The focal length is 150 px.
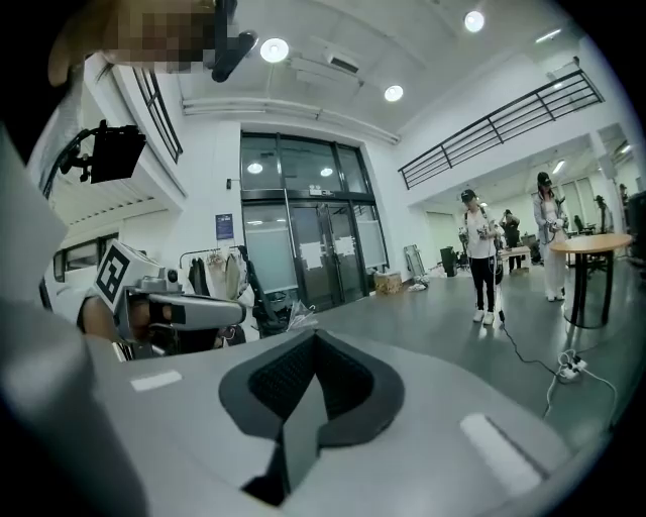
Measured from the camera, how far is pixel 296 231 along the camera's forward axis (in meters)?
3.27

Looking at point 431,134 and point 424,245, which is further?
point 424,245

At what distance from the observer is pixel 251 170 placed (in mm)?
2970

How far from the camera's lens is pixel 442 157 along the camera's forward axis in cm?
308.3

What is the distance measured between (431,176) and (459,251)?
4.90 metres

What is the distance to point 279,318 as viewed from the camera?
281.3cm

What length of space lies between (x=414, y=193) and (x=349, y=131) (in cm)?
272.0

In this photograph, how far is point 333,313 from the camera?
9.928 feet

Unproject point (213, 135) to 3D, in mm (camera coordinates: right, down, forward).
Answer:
(-2287, -2536, 2355)

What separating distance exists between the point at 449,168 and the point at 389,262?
10.176ft

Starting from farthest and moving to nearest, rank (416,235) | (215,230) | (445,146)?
(416,235) → (445,146) → (215,230)

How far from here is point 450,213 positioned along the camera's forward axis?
6.58 meters

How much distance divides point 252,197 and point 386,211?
339.2 centimetres

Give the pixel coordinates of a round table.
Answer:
(590, 247)

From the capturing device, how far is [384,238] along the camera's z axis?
163.79 inches

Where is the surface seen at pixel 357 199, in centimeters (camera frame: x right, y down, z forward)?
(100.1, -150.3, 395.1)

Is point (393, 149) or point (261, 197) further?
point (393, 149)

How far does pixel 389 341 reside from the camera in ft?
5.33
